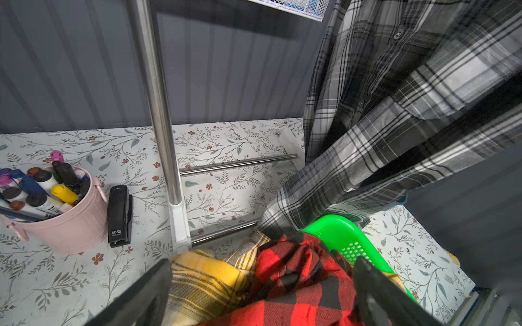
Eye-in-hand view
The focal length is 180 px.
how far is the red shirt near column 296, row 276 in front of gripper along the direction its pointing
8.9 cm.

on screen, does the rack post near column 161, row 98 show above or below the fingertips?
Above.

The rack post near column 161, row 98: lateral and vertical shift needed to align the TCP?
Left 11.0 cm; up 5.6 cm.

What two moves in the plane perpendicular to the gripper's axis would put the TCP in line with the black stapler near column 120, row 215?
Left 25.7 cm; down 14.2 cm.

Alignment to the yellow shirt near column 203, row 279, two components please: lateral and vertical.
Left 7.6 cm; down 14.9 cm.

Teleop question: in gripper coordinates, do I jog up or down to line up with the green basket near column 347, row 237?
Down.

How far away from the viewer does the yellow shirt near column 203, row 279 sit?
24.1 cm.

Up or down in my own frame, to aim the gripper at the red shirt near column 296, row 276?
Down.

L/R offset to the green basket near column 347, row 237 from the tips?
Right 18.2 cm.

